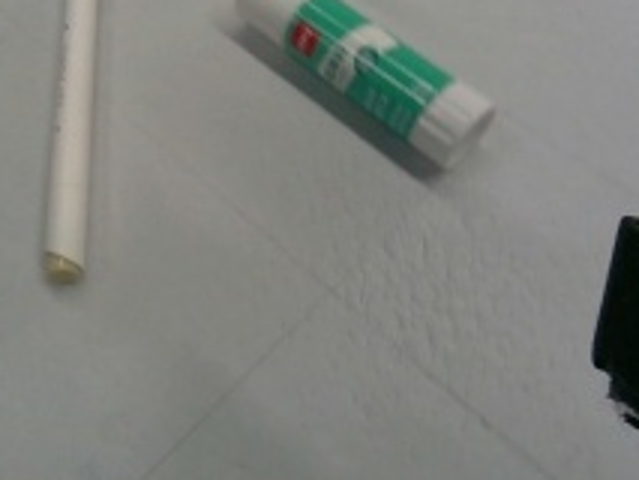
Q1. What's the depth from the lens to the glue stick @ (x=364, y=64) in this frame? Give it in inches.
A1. Around 8.4 inches

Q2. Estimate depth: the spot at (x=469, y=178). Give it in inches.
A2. Around 8.8 inches

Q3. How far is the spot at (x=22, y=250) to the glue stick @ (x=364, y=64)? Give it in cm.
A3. Around 12.6 centimetres

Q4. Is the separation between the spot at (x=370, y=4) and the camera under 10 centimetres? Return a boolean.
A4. False

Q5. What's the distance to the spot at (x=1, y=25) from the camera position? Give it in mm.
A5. Around 239 millimetres

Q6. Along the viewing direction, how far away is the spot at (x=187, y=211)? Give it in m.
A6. Around 0.209 metres

